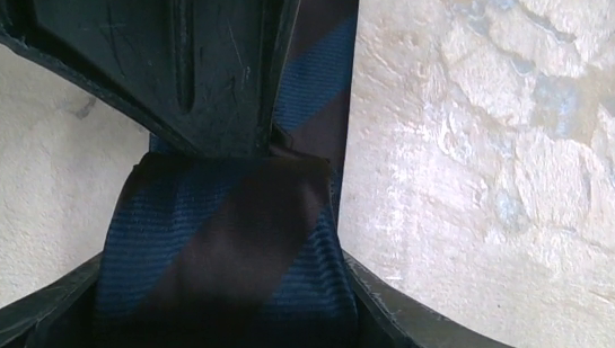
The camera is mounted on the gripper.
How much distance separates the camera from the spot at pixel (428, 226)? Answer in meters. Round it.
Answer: 0.18
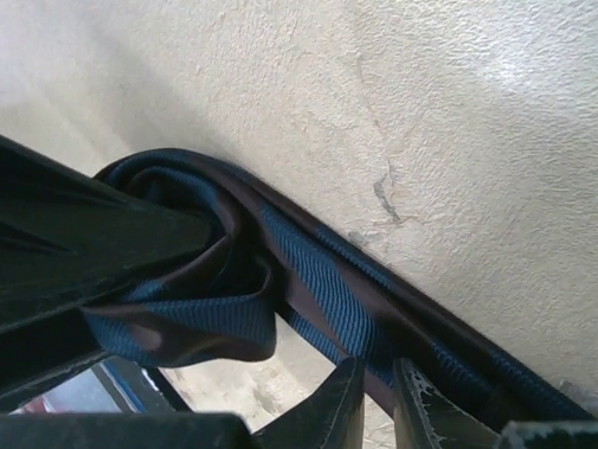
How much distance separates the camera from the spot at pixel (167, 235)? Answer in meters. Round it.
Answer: 0.17
